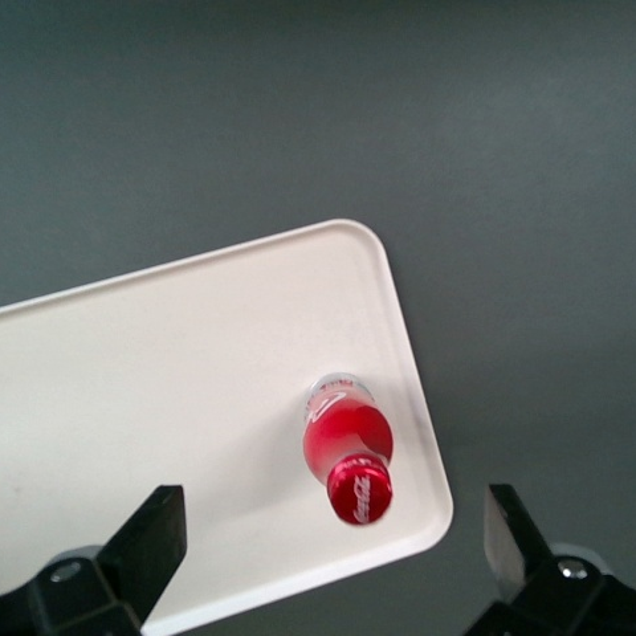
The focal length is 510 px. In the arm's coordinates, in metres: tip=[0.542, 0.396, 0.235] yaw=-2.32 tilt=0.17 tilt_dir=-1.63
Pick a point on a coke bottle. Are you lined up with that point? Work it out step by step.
Coke bottle: pixel (347, 452)
Going straight down, the gripper lands at: (314, 403)
Offset right in the picture: about 0.013 m
Offset up in the picture: about -0.010 m
Picture right, in the arm's axes = (cos(yaw), sin(yaw)) = (cos(-2.32), sin(-2.32)) = (-0.681, -0.732)
Picture up, in the arm's axes = (-sin(yaw), cos(yaw)) = (0.732, -0.681)
Move = offset right * picture right + offset up * picture up = 0.013 * (-0.681, -0.732) + (-0.010) * (0.732, -0.681) = (-0.016, -0.003) m
Target = tip + move = (0.542, 0.396) + (-0.016, -0.003) = (0.526, 0.393) m
Length of the move = sqrt((-0.016)^2 + (-0.003)^2) = 0.016 m
Lined up (within 0.02 m)? 0.016 < 0.02, so yes
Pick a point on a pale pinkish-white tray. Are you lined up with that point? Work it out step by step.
Pale pinkish-white tray: pixel (133, 396)
Going straight down, the gripper lands at: (314, 403)
Offset right in the picture: about -0.131 m
Offset up in the picture: about -0.004 m
Picture right, in the arm's axes = (cos(yaw), sin(yaw)) = (cos(-2.32), sin(-2.32)) = (-0.681, -0.732)
Picture up, in the arm's axes = (-sin(yaw), cos(yaw)) = (0.732, -0.681)
Move = offset right * picture right + offset up * picture up = -0.131 * (-0.681, -0.732) + (-0.004) * (0.732, -0.681) = (0.086, 0.099) m
Target = tip + move = (0.542, 0.396) + (0.086, 0.099) = (0.628, 0.495) m
Length of the move = sqrt(0.086^2 + 0.099^2) = 0.131 m
Lined up (within 0.02 m)? 0.131 >= 0.02, so no
